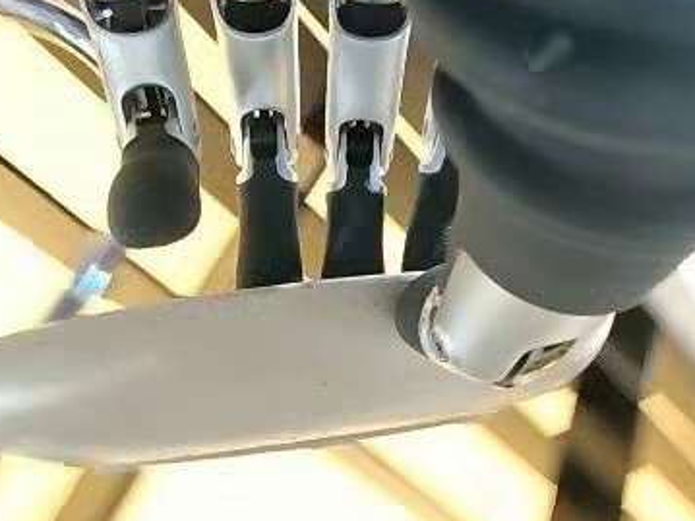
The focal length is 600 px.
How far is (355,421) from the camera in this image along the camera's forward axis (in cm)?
11.5

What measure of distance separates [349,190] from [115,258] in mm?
449

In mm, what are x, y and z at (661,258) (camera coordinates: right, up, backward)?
(33, 0, -69)

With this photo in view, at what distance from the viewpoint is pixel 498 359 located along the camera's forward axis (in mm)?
99

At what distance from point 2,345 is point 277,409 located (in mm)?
59

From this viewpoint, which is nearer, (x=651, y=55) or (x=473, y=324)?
(x=651, y=55)

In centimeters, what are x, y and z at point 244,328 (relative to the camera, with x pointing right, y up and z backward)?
(-2.0, -1.3, -11.4)

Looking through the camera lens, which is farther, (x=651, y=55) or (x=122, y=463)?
(x=122, y=463)

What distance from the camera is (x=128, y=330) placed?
0.377 ft

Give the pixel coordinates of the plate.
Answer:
(182,370)

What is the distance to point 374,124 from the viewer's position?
149 millimetres

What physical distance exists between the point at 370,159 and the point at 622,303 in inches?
3.08

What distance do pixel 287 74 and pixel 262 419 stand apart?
0.266 ft

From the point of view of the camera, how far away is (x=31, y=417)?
11.4 cm

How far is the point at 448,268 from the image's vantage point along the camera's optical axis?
9.5cm

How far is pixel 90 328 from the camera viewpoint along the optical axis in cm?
11.7

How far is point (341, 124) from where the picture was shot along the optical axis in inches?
5.93

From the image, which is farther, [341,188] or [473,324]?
[341,188]
